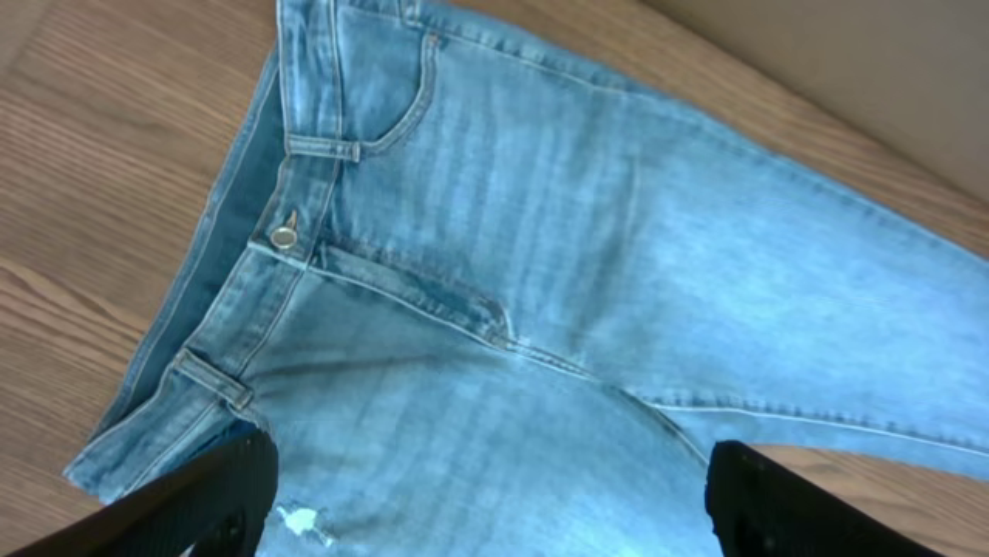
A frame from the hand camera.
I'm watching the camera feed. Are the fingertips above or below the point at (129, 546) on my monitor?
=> Above
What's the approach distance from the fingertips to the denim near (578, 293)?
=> 24.9cm
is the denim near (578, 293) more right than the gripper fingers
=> Yes
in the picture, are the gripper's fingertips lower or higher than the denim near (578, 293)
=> Lower
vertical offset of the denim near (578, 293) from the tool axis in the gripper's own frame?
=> Down: 9.5cm
